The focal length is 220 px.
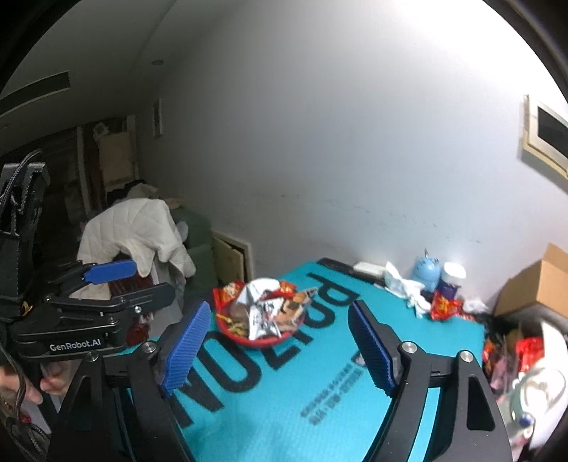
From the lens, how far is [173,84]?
125.3cm

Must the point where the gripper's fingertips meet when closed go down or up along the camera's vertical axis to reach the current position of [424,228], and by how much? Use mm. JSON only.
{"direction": "up", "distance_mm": 76}

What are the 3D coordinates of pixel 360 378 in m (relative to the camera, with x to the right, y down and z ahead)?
(0.142, 0.240, 0.315)

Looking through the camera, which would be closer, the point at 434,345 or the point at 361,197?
the point at 434,345

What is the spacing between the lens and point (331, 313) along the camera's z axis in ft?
1.594

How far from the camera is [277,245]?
0.952 metres

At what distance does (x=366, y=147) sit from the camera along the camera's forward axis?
55.4cm

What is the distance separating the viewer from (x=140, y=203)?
0.735m

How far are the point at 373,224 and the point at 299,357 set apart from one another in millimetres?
439

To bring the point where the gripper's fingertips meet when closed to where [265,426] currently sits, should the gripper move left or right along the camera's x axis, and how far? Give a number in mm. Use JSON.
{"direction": "left", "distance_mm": 22}

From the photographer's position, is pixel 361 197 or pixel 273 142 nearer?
pixel 361 197

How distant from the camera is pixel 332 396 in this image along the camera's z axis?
287 millimetres

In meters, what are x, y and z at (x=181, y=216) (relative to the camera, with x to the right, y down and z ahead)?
(-0.641, -0.168, 1.326)

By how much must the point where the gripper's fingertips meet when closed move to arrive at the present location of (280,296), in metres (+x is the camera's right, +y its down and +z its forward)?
(0.000, 0.071, 0.296)

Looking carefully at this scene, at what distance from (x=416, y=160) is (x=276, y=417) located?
641mm

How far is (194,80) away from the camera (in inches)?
41.14

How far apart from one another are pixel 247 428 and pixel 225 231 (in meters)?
1.089

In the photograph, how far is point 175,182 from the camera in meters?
1.617

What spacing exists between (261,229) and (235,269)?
0.329 metres

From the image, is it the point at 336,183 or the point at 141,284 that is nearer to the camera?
the point at 336,183

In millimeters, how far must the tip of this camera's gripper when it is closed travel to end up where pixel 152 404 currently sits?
94

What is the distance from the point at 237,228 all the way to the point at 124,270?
0.960 meters

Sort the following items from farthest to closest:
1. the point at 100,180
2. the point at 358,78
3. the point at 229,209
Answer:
the point at 100,180
the point at 229,209
the point at 358,78

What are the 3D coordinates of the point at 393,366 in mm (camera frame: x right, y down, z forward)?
(43, 47, 65)

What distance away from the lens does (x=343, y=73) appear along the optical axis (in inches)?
19.66

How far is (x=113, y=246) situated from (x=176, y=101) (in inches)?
50.01

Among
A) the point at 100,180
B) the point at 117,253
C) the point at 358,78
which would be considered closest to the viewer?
the point at 358,78
